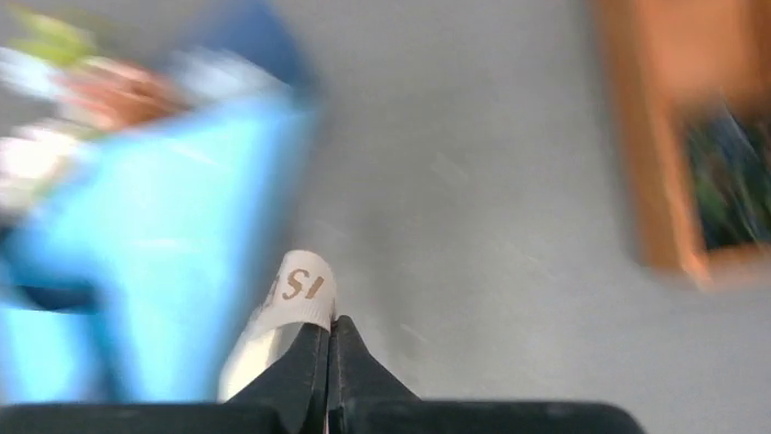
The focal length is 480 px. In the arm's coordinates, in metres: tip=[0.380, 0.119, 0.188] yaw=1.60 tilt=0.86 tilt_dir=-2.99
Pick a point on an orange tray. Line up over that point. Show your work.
Orange tray: at (696, 163)
Going straight down, the gripper lands at: (369, 288)
Offset right in the image ≈ 0.185 m
Offset up in the image ≈ 0.074 m
Image right, in the arm's axes = (cos(yaw), sin(yaw)) = (cos(1.60), sin(1.60)) = (-0.029, 1.000)
Image up, in the arm's axes = (-sin(yaw), cos(yaw)) = (-1.000, -0.029)
Move = offset right × image right + offset up × image up = 0.185 × (-0.029, 1.000) + 0.074 × (-1.000, -0.029) = (-0.079, 0.183) m
Target = tip + move = (0.380, 0.119) + (-0.079, 0.183) = (0.301, 0.302) m
Distance to move = √((-0.079)² + 0.183²) = 0.199 m
Lined up already (within 0.02 m)? 0.199 ≥ 0.02, so no
